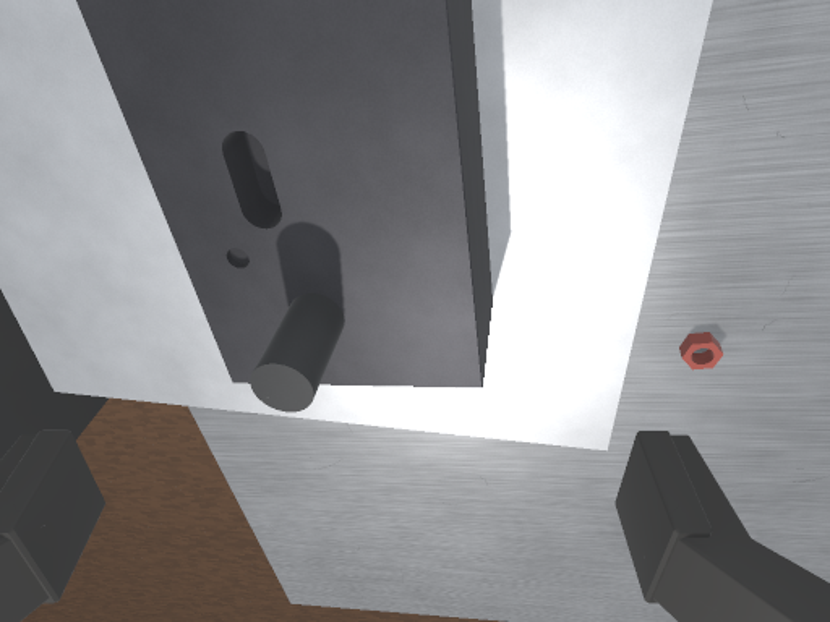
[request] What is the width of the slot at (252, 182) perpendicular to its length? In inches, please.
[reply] 0.6 in
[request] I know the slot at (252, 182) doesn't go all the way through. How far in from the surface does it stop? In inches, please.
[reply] 0.7 in
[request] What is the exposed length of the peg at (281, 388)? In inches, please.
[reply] 1.7 in
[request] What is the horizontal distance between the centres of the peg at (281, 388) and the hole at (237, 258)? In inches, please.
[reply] 1.5 in
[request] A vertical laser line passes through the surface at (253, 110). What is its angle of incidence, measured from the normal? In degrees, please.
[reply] 0°
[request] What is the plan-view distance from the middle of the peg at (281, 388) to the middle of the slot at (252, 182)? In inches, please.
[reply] 2.4 in
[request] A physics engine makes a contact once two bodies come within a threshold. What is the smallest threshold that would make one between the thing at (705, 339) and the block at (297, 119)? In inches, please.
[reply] 3.7 in
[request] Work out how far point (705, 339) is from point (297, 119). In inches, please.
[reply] 8.4 in
